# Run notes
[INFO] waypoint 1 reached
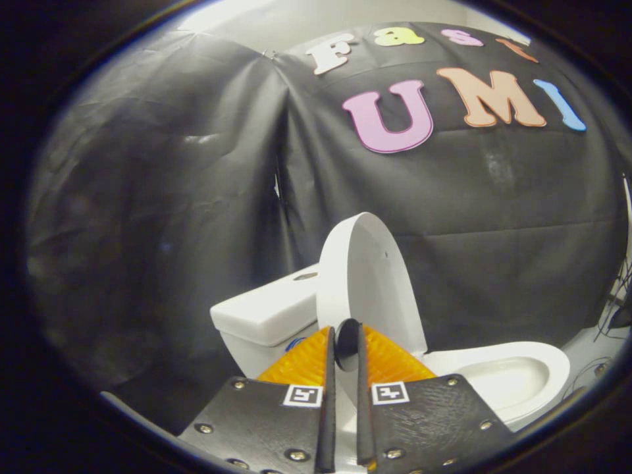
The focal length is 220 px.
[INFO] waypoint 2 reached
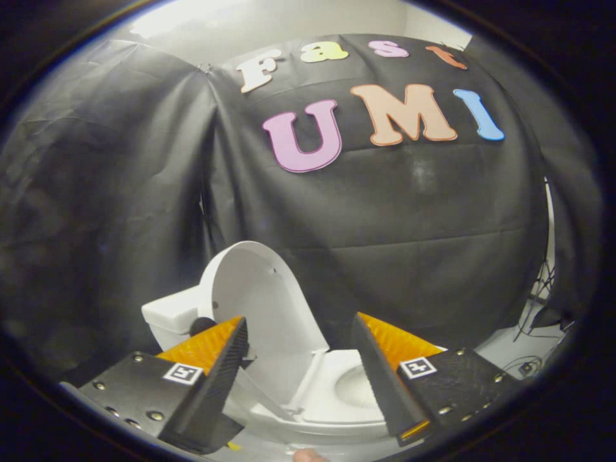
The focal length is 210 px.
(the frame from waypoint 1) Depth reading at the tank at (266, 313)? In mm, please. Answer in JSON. {"estimate_mm": 199}
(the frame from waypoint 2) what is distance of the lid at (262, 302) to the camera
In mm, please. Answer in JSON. {"estimate_mm": 411}
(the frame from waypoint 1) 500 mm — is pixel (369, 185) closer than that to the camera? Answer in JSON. {"estimate": false}
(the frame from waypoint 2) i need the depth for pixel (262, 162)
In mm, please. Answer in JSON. {"estimate_mm": 811}
